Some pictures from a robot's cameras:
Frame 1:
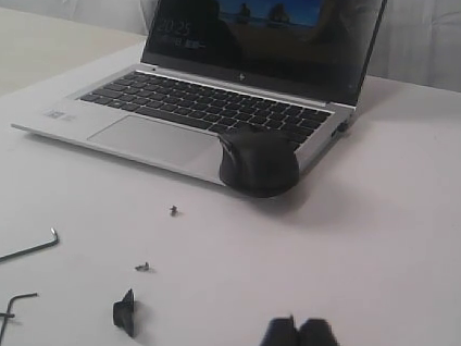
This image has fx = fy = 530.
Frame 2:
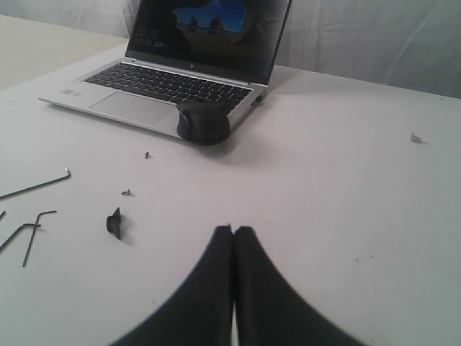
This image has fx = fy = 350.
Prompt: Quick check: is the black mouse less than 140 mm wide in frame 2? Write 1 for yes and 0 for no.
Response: 1

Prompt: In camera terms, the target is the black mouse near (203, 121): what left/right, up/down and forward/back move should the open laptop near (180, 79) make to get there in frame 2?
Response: right 53 mm; down 91 mm; back 178 mm

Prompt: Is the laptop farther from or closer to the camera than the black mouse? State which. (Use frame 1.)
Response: farther

